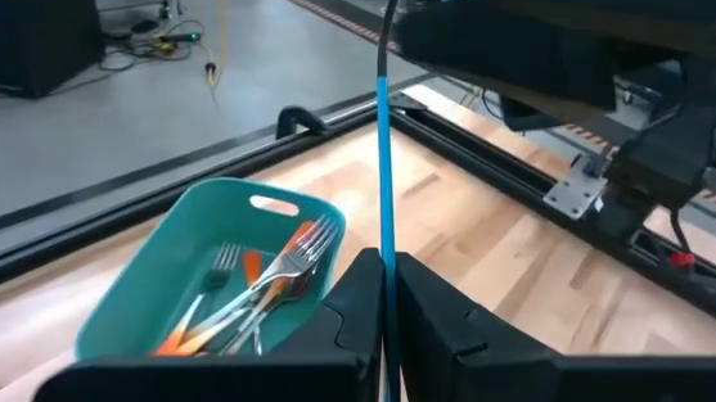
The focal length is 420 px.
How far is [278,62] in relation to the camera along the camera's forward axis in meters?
2.762

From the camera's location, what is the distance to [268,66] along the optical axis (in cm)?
268.5

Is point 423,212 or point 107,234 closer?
point 107,234

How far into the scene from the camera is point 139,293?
30.8 centimetres

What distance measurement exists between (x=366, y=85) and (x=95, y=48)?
63.29 inches

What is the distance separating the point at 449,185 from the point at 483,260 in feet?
0.439

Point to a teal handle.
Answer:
[381,166]

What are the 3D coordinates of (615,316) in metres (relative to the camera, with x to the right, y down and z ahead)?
(0.275, 0.124, 0.449)

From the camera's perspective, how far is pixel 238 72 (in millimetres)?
2550

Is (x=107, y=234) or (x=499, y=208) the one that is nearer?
(x=107, y=234)

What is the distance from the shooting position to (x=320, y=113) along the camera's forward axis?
7.727 feet

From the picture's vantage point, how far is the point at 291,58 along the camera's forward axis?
2.829 m

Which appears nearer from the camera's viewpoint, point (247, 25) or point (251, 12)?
point (247, 25)

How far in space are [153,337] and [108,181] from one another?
1.556 metres

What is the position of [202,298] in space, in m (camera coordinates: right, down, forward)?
(-0.139, 0.087, 0.367)

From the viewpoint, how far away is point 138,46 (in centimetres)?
256.6

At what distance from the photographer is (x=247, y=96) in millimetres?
2340

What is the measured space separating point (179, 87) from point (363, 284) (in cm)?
250.4
